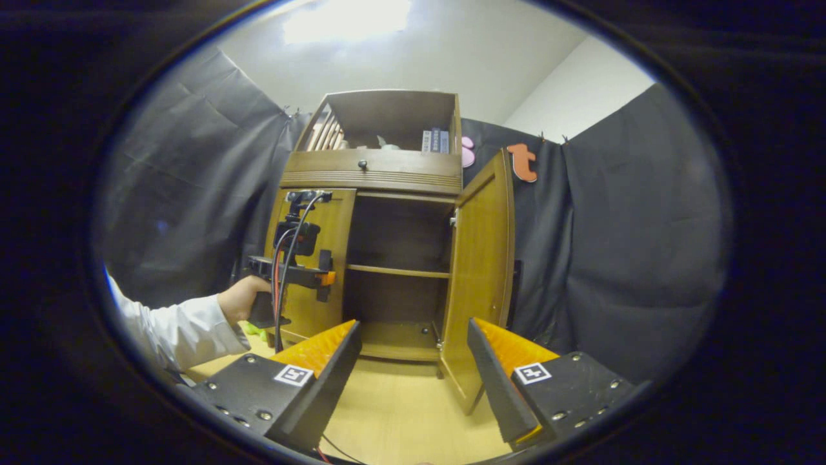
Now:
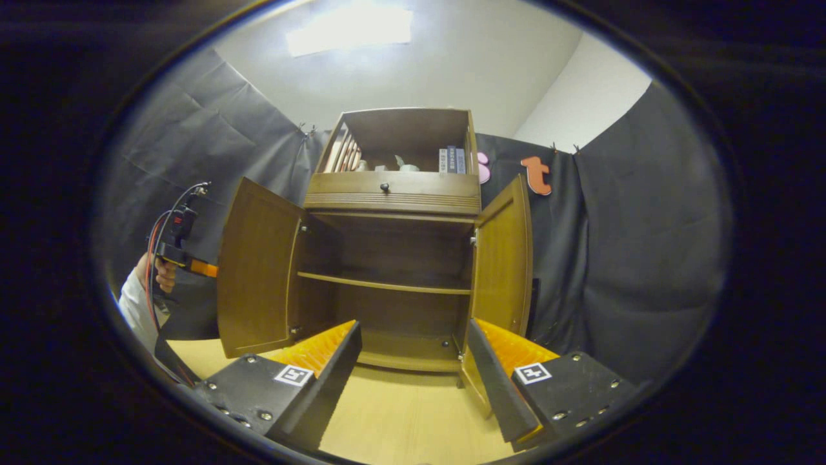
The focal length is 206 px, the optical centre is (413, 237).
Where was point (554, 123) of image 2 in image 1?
[544, 116]
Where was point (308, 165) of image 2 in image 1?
[290, 147]
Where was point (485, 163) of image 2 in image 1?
[470, 147]
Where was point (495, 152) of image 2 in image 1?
[481, 137]
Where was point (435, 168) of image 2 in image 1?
[417, 148]
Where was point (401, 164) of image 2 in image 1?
[383, 144]
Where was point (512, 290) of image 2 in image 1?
[492, 271]
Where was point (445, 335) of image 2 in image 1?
[424, 321]
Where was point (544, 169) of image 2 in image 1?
[531, 157]
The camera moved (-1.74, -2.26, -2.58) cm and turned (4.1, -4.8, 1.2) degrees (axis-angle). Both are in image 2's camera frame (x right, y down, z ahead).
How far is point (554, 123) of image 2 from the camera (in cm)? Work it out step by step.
Same point in image 1: (544, 116)
Lens distortion: too large to triangulate
Depth by eye ≈ 134.6 cm
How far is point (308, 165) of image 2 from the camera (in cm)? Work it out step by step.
Same point in image 1: (290, 147)
Lens distortion: too large to triangulate
Depth by eye ≈ 109.7 cm
